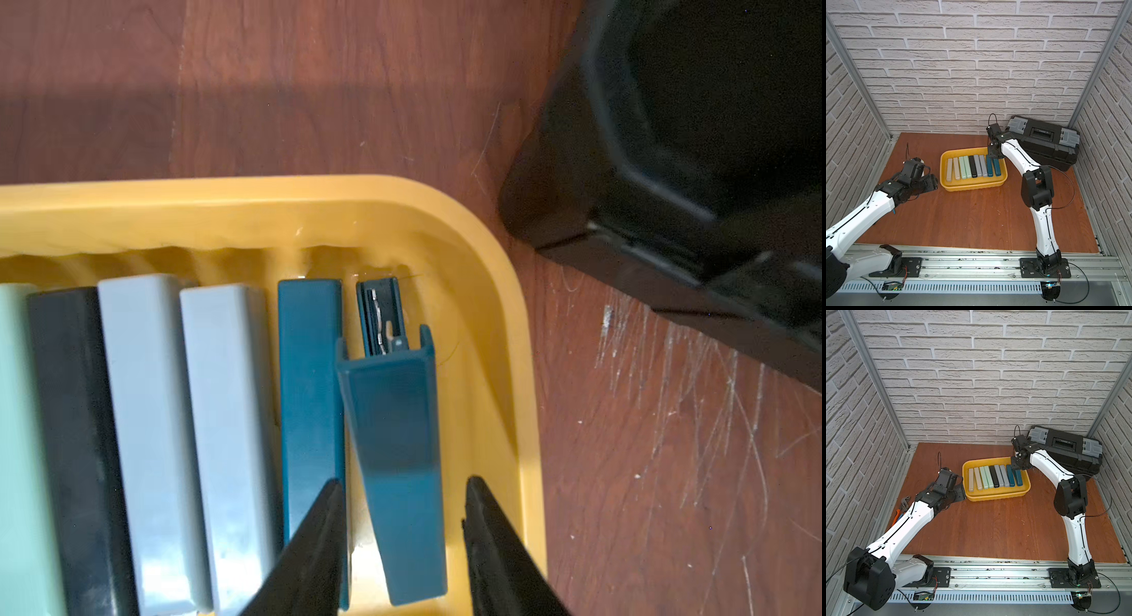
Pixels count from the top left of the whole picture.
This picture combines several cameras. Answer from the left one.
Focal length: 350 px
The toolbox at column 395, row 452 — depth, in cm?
12.0
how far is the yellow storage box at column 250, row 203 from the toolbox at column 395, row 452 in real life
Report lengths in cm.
9.2
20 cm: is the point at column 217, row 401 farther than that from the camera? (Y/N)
N
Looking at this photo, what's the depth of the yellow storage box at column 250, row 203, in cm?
11.2
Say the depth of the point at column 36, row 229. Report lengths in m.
0.125
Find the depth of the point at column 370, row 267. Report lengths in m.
0.181
